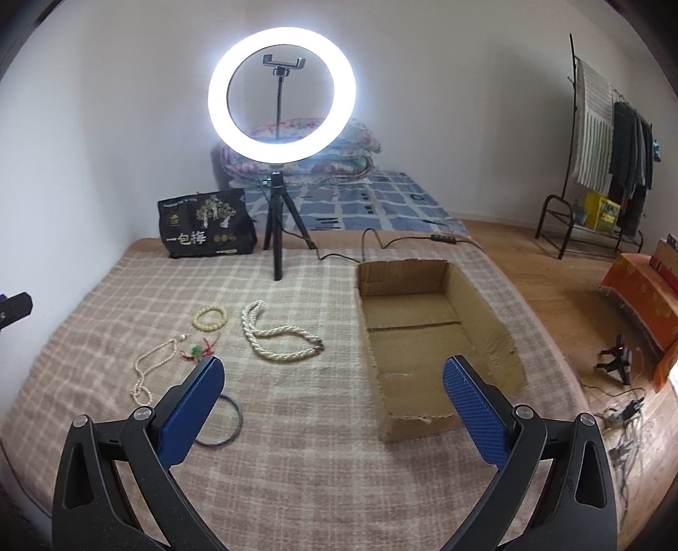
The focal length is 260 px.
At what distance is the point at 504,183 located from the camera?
59.19 inches

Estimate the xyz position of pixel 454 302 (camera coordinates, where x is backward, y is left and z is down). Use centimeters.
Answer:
(-38.2, -19.2, 3.3)

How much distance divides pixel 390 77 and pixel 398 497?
1780 millimetres

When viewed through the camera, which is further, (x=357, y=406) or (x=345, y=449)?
(x=357, y=406)

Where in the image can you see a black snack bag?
(206, 227)

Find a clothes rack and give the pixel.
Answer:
(602, 170)

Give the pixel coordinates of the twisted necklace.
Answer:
(276, 339)

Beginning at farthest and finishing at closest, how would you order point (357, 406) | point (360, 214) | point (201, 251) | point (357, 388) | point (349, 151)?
point (349, 151)
point (360, 214)
point (201, 251)
point (357, 388)
point (357, 406)

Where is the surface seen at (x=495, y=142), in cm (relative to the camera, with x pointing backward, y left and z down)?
(-134.6, -110.3, -95.1)

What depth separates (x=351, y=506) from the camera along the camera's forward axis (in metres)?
0.170

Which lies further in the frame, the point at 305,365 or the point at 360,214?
the point at 360,214

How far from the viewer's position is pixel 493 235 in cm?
148.0

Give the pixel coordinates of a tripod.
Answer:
(280, 170)

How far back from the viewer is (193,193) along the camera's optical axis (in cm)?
92.6

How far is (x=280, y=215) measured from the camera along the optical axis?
1.551 ft

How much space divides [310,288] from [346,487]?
12.76 inches

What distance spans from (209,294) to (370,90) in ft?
4.923

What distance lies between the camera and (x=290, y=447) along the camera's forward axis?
224 millimetres

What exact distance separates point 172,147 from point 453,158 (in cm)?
159.7

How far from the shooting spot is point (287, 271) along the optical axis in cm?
49.8

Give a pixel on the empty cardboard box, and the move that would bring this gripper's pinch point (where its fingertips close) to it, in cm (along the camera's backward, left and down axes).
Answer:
[424, 335], offset (-21.6, -12.6, 3.9)

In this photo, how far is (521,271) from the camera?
44.03 inches
